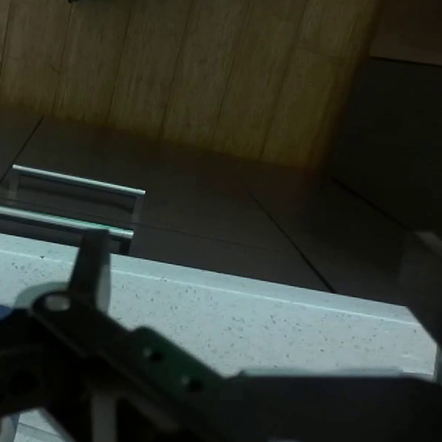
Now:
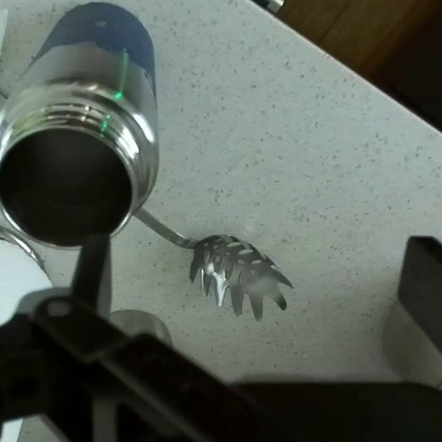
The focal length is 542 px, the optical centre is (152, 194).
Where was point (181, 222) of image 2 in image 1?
hidden
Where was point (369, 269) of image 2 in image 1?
hidden
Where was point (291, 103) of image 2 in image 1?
[154, 320]
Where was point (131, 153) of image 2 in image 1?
out of view
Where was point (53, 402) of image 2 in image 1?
on the gripper
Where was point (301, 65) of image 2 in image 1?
[148, 292]
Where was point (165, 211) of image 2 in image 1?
hidden
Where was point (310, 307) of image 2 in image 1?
out of view
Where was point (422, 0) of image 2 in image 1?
[332, 95]
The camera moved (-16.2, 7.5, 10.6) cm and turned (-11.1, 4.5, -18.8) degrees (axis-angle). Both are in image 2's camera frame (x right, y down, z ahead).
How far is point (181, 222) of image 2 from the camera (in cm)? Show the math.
In image 1: hidden, so can't triangulate
Estimated depth ~ 44.9 cm
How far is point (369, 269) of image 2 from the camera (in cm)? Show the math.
In image 1: hidden, so can't triangulate
Estimated depth ~ 47.6 cm
